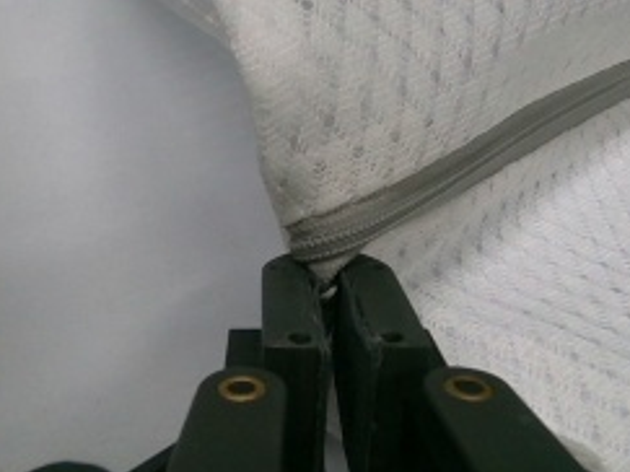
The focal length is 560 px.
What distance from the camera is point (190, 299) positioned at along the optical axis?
124mm

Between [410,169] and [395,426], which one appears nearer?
[395,426]

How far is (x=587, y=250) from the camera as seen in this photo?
0.132m

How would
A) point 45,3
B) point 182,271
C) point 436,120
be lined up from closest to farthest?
point 436,120 < point 182,271 < point 45,3

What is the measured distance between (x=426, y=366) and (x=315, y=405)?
1.6 cm

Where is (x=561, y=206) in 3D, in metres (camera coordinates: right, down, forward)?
(0.058, -0.007, 0.140)

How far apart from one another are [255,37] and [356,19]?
16 millimetres

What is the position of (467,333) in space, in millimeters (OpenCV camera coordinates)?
(29, 19, 111)

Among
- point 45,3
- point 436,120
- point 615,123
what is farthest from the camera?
point 45,3

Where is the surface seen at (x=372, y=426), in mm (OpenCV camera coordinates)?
(7, 26, 75)

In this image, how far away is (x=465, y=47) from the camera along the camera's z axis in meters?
0.109

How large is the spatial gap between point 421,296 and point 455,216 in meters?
0.022

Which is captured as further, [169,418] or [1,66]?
[1,66]

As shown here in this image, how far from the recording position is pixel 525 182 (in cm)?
13.9

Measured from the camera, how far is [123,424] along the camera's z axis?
106 mm

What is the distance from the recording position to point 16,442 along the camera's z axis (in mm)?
102

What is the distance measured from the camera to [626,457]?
0.320ft

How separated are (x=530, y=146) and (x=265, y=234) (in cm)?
6.7

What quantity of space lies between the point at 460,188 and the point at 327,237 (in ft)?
0.136

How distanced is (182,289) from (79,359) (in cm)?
2.7

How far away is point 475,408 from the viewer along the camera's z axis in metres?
0.064

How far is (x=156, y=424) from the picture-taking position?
0.107 m

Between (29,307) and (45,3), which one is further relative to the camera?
(45,3)
